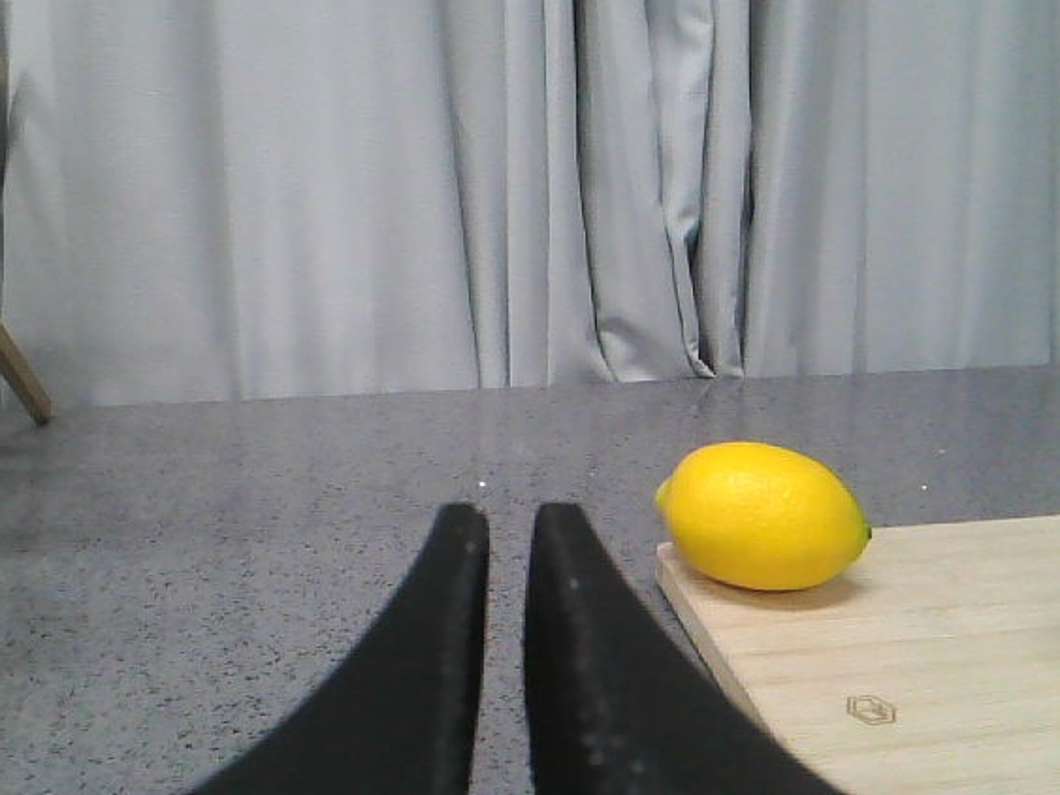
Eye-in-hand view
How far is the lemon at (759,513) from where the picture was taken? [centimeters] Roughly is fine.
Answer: The depth is 39 cm.
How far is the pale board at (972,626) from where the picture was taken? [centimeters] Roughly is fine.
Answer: The depth is 40 cm.
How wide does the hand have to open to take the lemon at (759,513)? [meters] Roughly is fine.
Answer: Around 0.09 m, I'd say.
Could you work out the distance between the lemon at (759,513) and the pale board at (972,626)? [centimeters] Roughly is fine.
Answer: Roughly 10 cm in a straight line.
